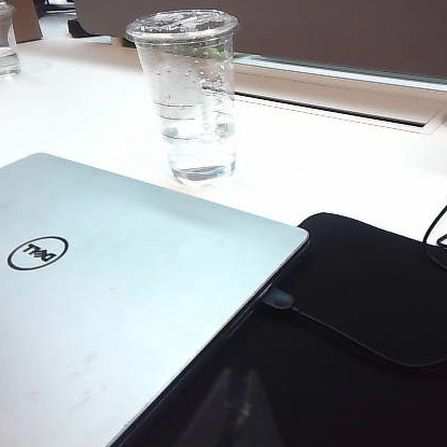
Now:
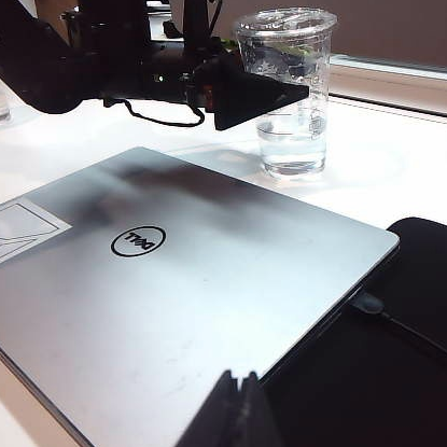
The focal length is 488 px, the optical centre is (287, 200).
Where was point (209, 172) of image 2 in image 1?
[116, 178]
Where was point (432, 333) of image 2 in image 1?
[339, 323]
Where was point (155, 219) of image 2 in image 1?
[56, 229]
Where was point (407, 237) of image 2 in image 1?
[317, 232]
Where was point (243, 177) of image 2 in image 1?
[152, 181]
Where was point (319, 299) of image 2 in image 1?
[229, 299]
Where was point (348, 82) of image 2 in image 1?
[262, 82]
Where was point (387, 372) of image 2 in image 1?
[296, 364]
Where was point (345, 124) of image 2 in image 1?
[258, 124]
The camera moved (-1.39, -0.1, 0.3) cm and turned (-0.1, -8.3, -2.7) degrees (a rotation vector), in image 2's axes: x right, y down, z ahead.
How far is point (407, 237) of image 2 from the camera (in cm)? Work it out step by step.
Match in image 1: (317, 232)
Lens distortion: small
Without the rotation = (317, 232) rotated by (0.1, 8.3, 2.7) degrees = (388, 235)
Parallax in x = 388 − 407 = -19 px
Pixels from centre = 388 − 287 = 101 px
Depth = (focal length × move right − pixels from centre × move ahead) / parallax = (488 × (-1.39) − 101 × 0.3) / (-19) = (-678.32 − 30.3) / (-19) = -708.62 / (-19) = 37.3 cm
